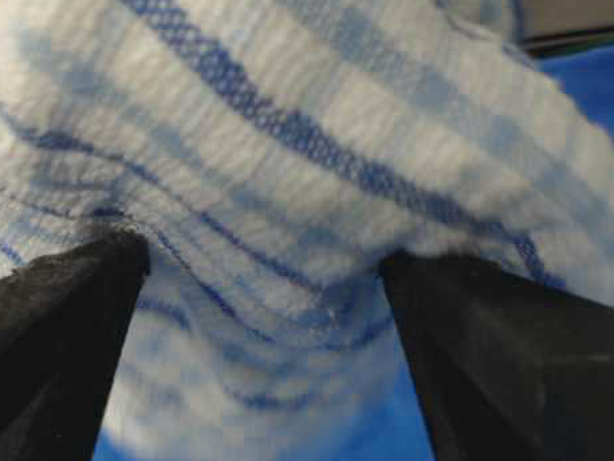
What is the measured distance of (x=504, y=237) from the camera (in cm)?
11.2

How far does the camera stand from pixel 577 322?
98 mm

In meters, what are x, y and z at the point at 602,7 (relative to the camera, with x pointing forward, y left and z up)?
(0.674, -0.225, 0.170)

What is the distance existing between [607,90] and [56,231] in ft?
1.726

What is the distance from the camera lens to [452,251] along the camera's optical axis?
13.1cm

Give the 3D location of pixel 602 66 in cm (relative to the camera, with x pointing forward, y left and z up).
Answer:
(60.7, -20.3, 11.3)

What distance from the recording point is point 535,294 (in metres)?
0.110

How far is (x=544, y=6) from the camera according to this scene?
684 mm

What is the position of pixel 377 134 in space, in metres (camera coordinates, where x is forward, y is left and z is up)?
(0.098, -0.008, 0.011)

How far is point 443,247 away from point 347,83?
0.043m

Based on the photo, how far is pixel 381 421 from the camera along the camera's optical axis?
0.412 meters

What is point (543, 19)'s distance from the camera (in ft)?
2.193

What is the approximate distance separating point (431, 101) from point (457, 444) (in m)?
0.052

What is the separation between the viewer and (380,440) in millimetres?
404

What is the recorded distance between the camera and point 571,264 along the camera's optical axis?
0.114 meters
